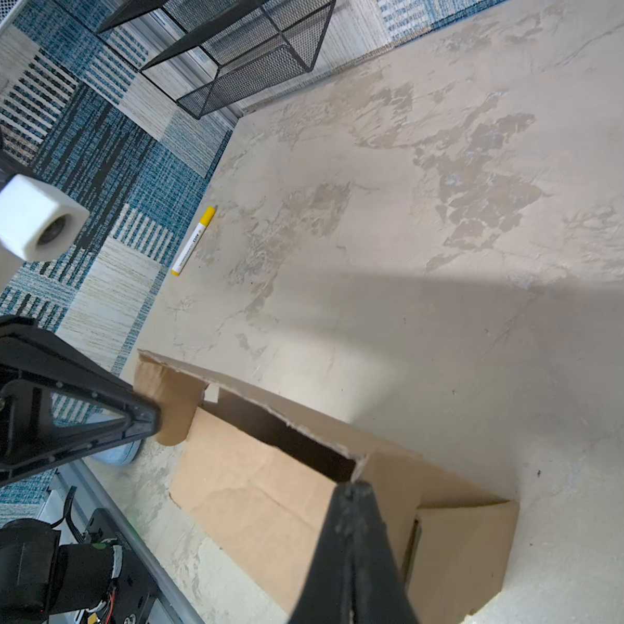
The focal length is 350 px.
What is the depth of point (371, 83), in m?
0.534
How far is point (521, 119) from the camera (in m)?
0.351
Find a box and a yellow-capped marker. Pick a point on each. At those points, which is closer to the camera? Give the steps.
Box: at (268, 453), depth ≈ 17.0 cm
Yellow-capped marker: at (208, 213), depth ≈ 67.3 cm
Comparison: 17.0 < 67.3
Answer: box
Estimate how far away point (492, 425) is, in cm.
26.3
